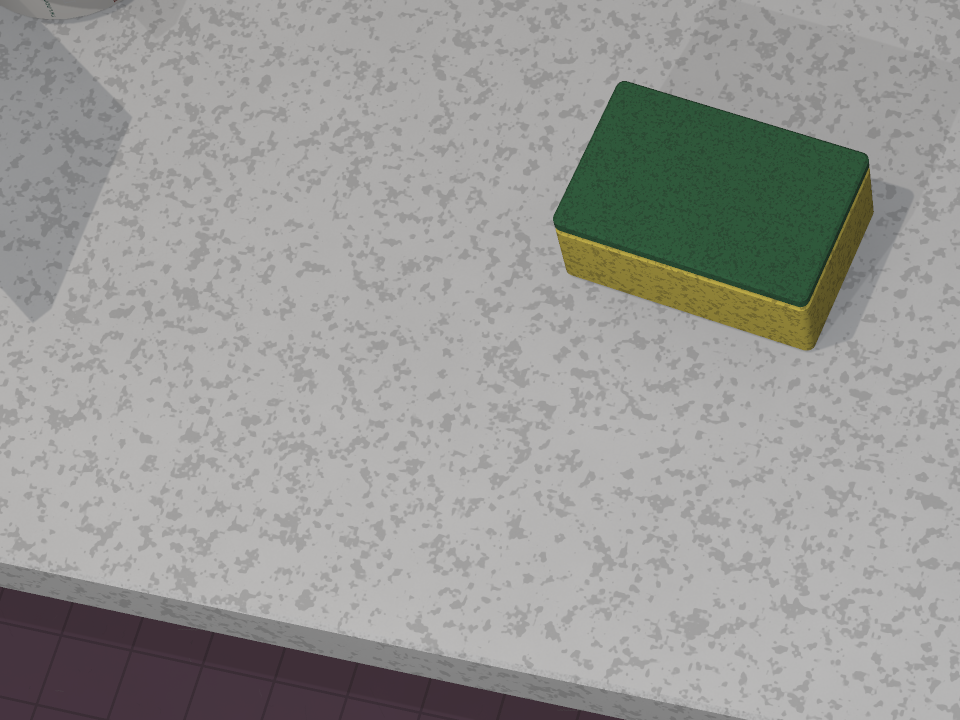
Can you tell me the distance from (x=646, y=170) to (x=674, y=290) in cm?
4.4

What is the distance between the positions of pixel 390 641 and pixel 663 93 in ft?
0.73

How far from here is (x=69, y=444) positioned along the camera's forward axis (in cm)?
125.0

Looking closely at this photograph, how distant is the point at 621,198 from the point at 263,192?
150mm

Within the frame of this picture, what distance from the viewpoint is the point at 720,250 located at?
120.0 cm

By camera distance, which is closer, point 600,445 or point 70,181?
point 600,445

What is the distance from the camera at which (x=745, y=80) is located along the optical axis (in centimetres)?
127.8

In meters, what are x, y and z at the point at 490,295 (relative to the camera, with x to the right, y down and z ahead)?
(0.004, -0.024, 1.252)

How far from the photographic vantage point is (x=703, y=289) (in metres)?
1.21

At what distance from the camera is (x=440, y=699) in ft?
7.09

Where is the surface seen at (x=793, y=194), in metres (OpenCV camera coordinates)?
(0.111, -0.059, 1.206)

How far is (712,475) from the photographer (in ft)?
3.96

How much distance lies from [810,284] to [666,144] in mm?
78

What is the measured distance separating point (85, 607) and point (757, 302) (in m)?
1.10

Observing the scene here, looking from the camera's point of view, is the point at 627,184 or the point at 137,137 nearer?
the point at 627,184

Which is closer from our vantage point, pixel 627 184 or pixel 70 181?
pixel 627 184

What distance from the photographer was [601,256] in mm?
1223

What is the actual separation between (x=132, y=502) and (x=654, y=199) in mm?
218

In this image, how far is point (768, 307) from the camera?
3.943 feet

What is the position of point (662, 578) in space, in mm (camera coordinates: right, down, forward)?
(64, 76, 1191)

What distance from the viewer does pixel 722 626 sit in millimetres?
1179
